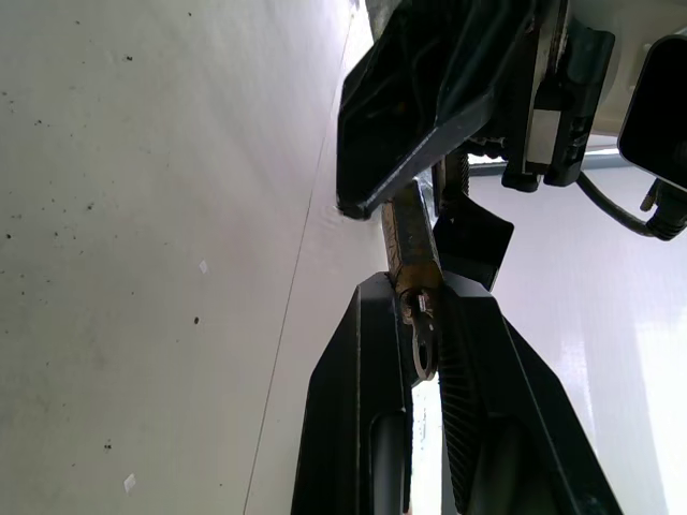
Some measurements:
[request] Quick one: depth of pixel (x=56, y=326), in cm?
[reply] Approximately 15.7 cm.
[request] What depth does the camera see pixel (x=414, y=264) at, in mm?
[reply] Close to 90 mm.
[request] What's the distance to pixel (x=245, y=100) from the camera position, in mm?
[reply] 309 mm, roughly.
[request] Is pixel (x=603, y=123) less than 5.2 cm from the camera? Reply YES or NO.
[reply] NO
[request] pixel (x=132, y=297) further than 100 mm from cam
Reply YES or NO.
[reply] YES
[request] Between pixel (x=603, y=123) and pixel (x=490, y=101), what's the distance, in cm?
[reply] roughly 7.4 cm
